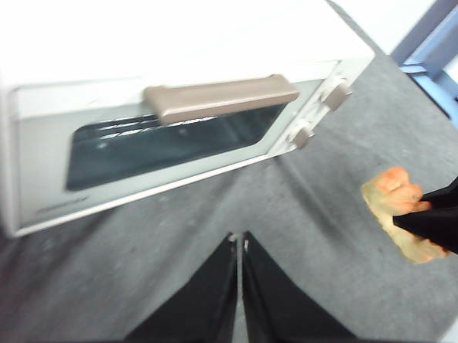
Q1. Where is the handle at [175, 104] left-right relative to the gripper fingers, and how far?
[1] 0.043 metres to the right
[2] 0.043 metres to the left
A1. 2

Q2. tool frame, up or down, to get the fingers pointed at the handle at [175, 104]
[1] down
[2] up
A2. 2

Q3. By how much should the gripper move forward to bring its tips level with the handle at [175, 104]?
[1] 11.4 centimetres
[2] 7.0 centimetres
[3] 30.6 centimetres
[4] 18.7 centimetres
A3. 1

